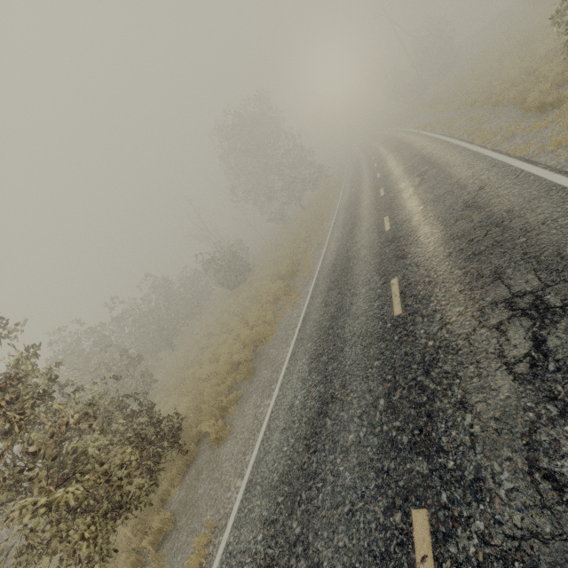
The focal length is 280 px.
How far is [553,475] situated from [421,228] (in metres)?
6.75

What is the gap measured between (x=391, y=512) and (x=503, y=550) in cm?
109

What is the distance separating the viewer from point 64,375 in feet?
54.2

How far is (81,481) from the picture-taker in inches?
182

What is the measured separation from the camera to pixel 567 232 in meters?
4.49

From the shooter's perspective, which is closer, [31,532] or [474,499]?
[474,499]

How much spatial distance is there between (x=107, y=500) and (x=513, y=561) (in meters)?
6.56

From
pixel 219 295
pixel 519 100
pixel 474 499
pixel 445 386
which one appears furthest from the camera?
pixel 219 295

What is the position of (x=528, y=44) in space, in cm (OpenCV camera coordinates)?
(1462, -1430, 1698)

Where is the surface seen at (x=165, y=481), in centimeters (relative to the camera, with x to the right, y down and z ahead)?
(-346, 576, 829)

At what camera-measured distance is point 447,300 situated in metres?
5.17

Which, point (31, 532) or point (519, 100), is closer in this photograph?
point (31, 532)

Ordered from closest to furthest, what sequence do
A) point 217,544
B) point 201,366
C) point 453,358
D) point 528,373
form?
point 528,373
point 453,358
point 217,544
point 201,366

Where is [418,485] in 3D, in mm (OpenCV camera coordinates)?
(1529, 2285, 3229)

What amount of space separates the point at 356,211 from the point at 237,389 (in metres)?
11.1

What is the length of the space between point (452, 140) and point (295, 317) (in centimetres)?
1100

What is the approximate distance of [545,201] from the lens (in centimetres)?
543

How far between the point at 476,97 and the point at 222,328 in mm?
19078

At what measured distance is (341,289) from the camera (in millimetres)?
9070

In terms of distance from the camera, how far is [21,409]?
393 cm

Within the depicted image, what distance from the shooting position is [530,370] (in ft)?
10.9

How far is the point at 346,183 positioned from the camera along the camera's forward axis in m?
28.1

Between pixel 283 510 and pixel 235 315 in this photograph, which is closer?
pixel 283 510
